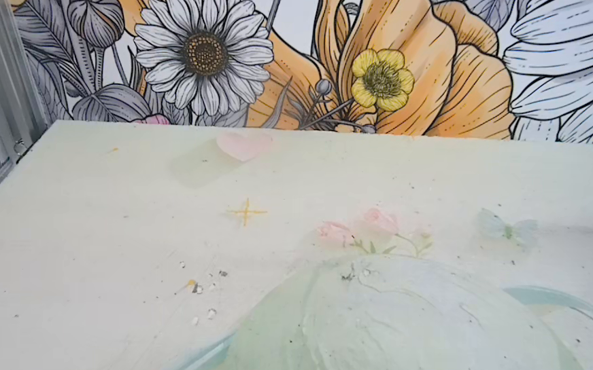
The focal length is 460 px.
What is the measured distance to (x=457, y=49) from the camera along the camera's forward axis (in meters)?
0.424

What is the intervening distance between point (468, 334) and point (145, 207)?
0.238 meters

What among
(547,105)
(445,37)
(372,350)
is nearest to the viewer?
(372,350)

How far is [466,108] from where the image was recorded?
453mm

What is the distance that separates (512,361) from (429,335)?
0.148 feet

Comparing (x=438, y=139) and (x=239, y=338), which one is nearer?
(x=239, y=338)

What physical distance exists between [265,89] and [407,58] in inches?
5.33

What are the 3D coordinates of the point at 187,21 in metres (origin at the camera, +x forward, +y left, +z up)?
(0.423, 0.099, 0.137)

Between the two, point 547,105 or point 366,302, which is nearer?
point 366,302

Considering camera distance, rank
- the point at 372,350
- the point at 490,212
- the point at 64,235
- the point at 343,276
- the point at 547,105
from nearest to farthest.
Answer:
the point at 372,350 → the point at 343,276 → the point at 64,235 → the point at 490,212 → the point at 547,105

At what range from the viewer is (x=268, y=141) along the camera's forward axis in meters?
0.427

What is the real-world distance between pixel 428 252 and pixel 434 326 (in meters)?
0.061

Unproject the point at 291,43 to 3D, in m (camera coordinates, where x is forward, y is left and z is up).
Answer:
(0.429, 0.005, 0.120)

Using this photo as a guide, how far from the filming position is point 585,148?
432 millimetres

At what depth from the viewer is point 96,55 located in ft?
1.448

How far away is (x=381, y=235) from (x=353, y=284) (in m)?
0.053

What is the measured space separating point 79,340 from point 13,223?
12.5cm

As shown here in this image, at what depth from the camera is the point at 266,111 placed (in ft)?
1.527

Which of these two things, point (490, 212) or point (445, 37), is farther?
point (445, 37)

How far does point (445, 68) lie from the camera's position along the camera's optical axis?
0.434 metres

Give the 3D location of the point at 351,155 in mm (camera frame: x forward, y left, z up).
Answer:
(412, -48, 24)

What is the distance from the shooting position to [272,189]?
0.368 metres

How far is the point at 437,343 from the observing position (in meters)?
0.255
